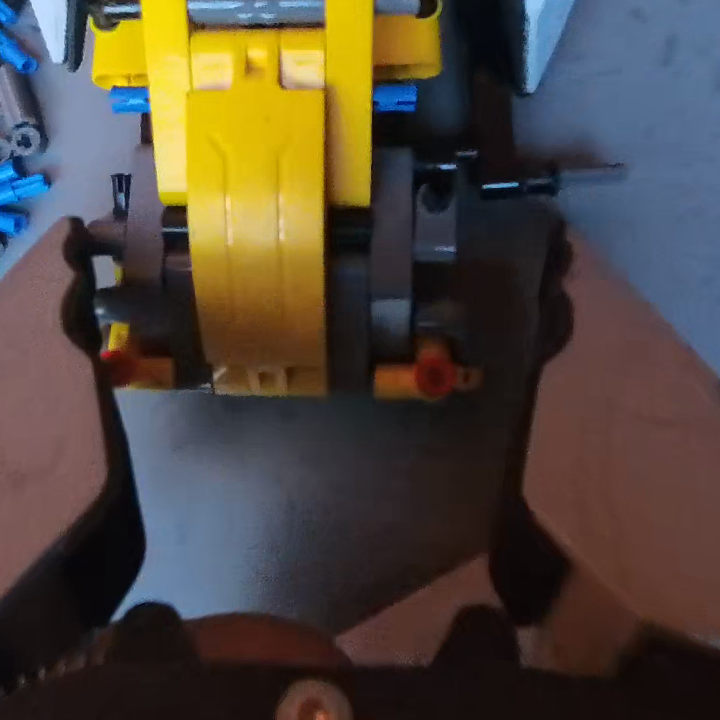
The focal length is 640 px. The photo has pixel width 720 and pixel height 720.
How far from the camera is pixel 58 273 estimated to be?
0.104m

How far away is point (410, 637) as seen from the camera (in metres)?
0.147

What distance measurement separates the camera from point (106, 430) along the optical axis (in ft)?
0.261

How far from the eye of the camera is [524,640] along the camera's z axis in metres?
0.140

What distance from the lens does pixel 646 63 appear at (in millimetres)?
151

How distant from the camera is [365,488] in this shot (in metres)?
0.149

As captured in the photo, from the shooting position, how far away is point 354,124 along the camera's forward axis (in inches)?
4.24

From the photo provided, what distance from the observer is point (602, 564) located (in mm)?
70

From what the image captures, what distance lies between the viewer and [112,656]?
0.063m
